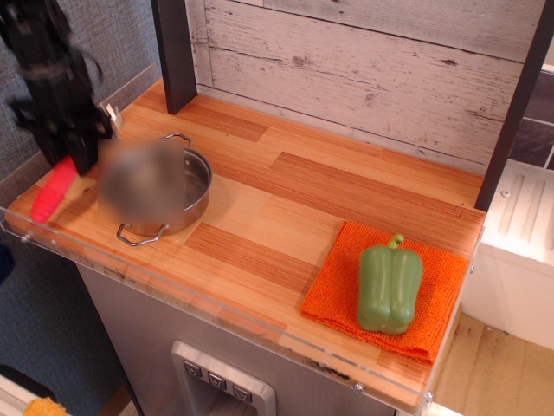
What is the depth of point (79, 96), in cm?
45.0
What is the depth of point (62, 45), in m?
0.43
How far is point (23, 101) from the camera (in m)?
0.45
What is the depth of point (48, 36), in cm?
39.9
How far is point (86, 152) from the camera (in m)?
0.46
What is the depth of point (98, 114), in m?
0.44
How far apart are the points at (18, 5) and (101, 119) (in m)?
0.10
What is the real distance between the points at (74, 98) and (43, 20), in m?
0.07
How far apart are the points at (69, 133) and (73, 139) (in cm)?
0.5
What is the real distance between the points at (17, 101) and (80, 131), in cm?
6.4
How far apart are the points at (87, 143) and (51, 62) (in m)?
0.07
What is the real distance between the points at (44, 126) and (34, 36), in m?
0.09
